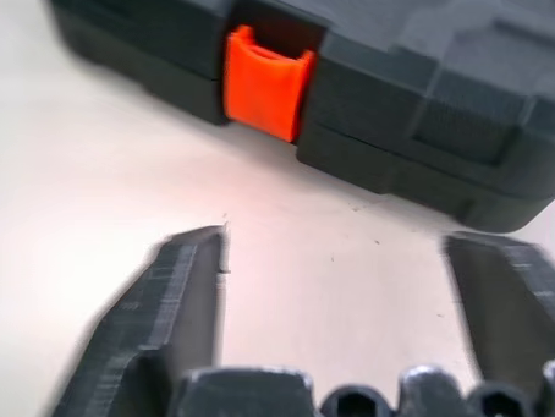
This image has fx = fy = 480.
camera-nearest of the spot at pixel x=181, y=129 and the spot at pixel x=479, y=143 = the spot at pixel x=479, y=143
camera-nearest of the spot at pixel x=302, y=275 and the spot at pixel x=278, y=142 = the spot at pixel x=302, y=275
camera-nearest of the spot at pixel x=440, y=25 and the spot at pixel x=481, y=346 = the spot at pixel x=481, y=346
